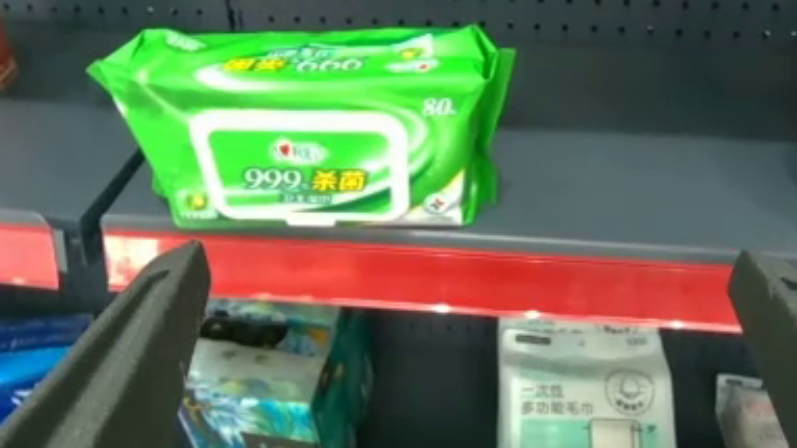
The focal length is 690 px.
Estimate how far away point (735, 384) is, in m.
0.795
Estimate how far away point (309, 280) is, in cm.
40.8
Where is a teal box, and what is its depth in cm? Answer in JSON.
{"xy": [272, 413], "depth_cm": 57.6}
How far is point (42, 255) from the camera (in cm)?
41.5
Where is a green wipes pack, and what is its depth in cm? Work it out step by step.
Location: (305, 130)
Endpoints: (132, 129), (495, 127)
Size in pixels = √((495 - 132)² + (129 - 127)²) = 363 px
Real size ≈ 19.3 cm
Depth = focal length × real size / size in pixels = 690 × 19.3 / 363 = 36.7 cm
